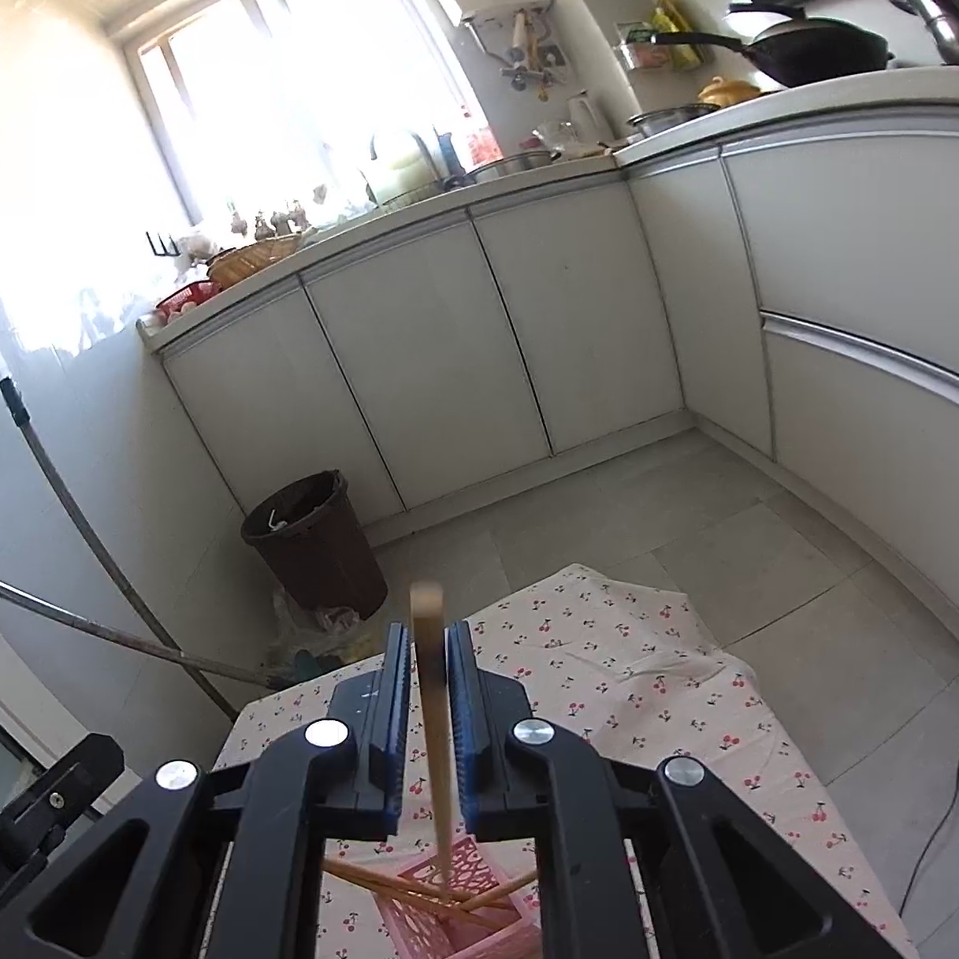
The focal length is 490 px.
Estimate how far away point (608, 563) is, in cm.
94.3
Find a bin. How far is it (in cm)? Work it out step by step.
Pixel: (323, 559)
Edge pixels: (273, 571), (364, 536)
Size in the image = sqrt((364 - 273)^2 + (571 - 536)^2) = 97 px
Actual size: about 21.4 cm
Distance from the camera = focal length * actual size / size in the image = 490 * 21.4 / 97 = 108.1 cm
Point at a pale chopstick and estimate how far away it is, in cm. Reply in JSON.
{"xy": [481, 901], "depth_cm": 22.4}
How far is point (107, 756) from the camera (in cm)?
13.4
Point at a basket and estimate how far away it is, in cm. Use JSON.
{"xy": [231, 268], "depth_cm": 102.3}
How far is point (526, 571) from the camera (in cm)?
102.6
